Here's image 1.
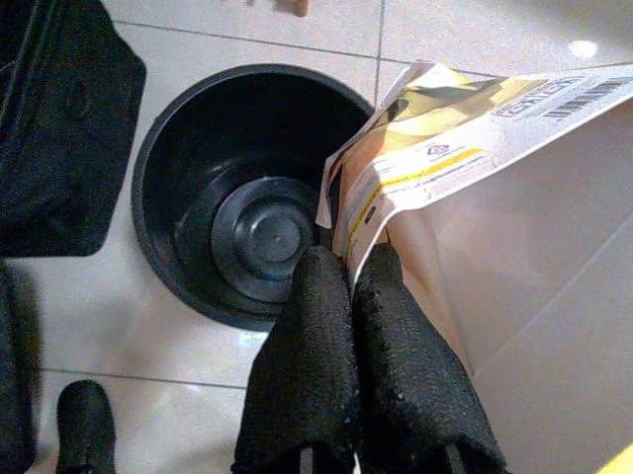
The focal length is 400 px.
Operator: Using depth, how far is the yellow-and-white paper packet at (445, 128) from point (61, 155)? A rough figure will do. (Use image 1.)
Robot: 45 cm.
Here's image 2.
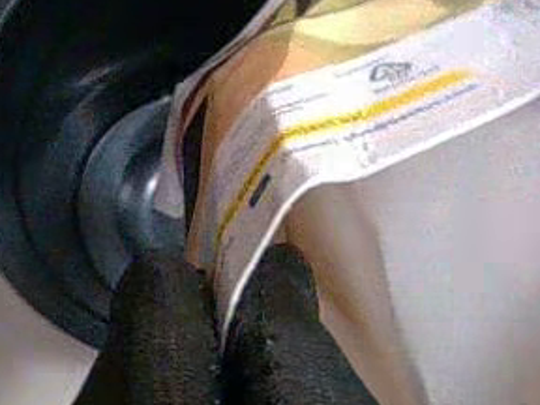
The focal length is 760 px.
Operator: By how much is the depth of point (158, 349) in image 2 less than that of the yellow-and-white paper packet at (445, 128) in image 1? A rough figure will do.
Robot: 4 cm.
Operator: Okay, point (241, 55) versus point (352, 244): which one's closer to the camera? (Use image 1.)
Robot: Point (352, 244).
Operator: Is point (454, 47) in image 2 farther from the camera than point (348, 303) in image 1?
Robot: Yes.
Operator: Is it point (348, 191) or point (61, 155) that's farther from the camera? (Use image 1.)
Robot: Point (61, 155).
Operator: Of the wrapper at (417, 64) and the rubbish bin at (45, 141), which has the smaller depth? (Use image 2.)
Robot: The wrapper.
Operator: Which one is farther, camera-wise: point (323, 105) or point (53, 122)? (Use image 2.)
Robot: Point (53, 122).
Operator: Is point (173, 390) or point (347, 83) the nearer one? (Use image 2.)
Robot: Point (173, 390).
